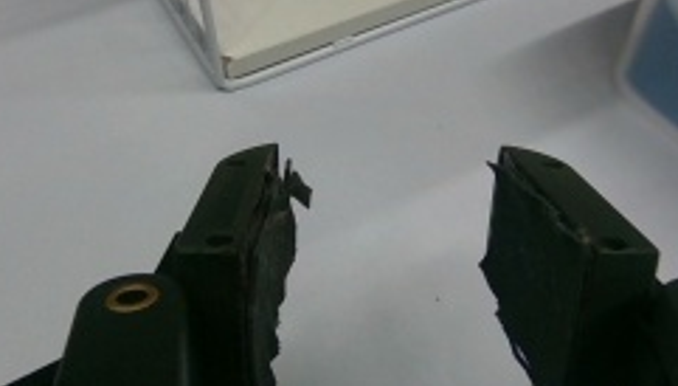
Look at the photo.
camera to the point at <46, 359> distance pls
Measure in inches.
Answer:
7.1 inches
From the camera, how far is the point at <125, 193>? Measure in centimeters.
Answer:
21.9 centimeters
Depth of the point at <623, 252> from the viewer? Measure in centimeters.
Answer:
7.4 centimeters
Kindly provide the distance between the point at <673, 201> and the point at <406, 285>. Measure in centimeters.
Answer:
10.0 centimeters
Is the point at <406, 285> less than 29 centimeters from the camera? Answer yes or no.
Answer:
yes
